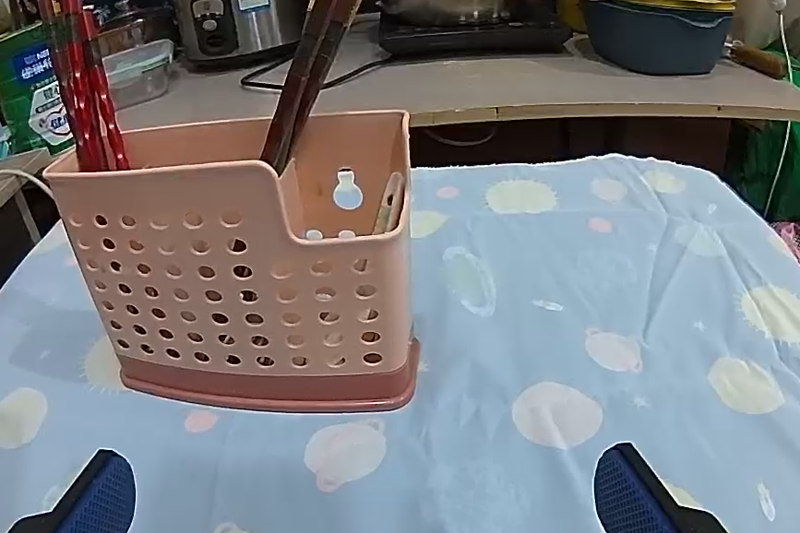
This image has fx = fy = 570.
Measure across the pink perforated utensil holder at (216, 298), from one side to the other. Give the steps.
Physical span ≈ 15.8 cm
Opposite edges: (225, 120), (238, 407)
Span in pixels = sqrt((238 - 225)^2 + (407 - 120)^2) = 287 px
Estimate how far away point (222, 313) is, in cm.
28.0
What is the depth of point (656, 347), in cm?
31.2
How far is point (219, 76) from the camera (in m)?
0.845
